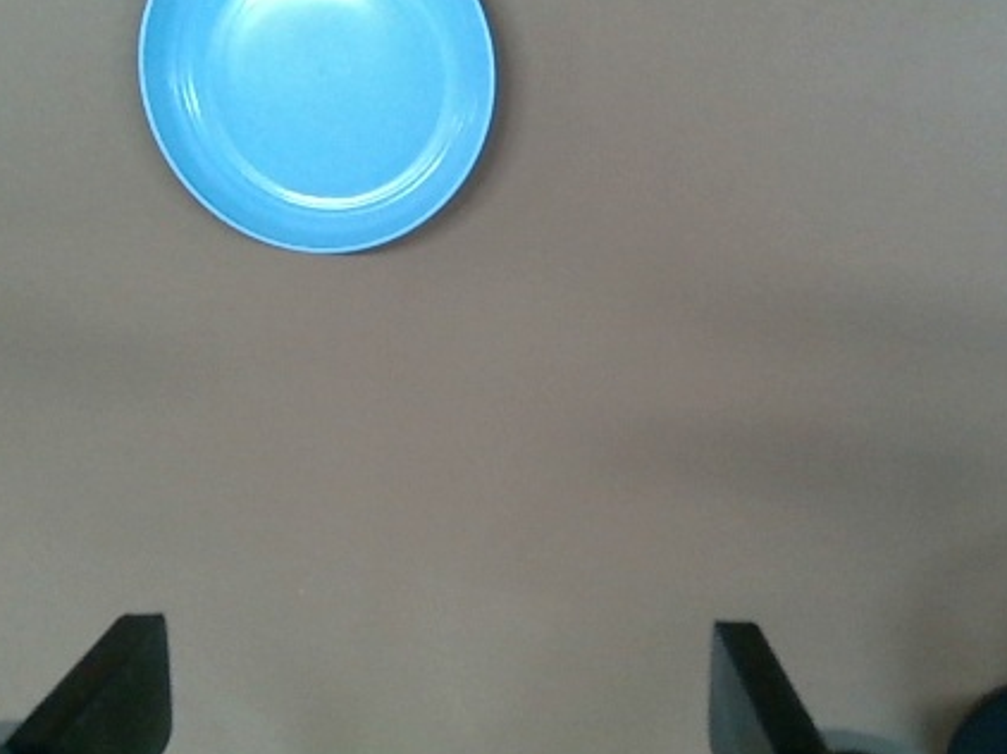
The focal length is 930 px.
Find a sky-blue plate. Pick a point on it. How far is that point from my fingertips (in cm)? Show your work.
Where the fingertips would meet: at (448, 643), depth: about 16.4 cm
Sky-blue plate: at (318, 65), depth: about 52.3 cm
Ahead = object depth - fingertip depth = 52.3 - 16.4 = 35.9 cm
Right of the fingertips: about -9.8 cm
Down from the fingertips: about -19.7 cm
Distance = sqrt(ahead^2 + right^2 + down^2) = sqrt(35.9^2 + (-9.8)^2 + (-19.7)^2) = 42.1 cm
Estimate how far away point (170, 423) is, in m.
0.589
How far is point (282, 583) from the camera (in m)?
0.616
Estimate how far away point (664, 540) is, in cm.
59.5
